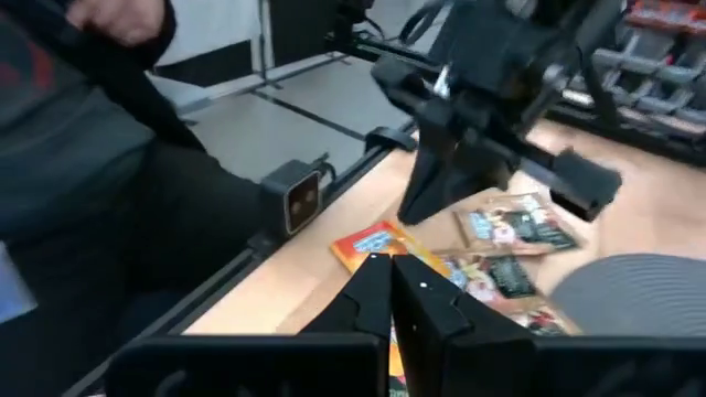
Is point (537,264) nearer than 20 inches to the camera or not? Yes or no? yes
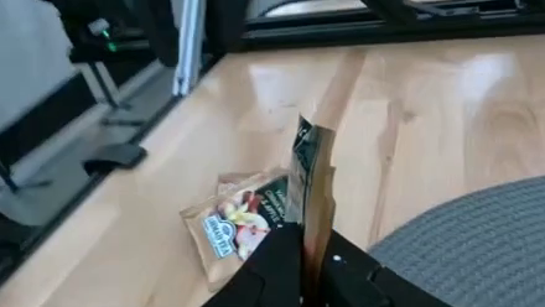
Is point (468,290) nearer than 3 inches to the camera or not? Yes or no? no
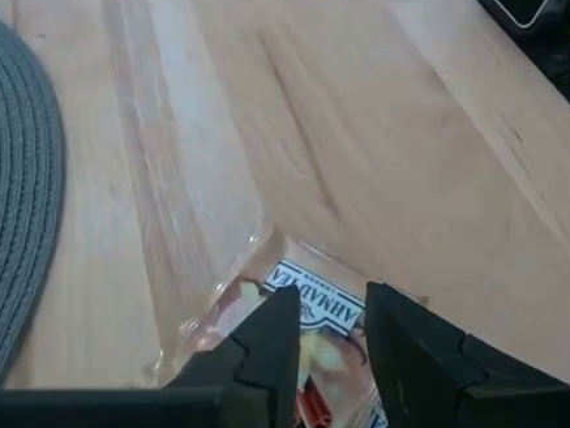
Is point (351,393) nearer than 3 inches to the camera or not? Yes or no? no
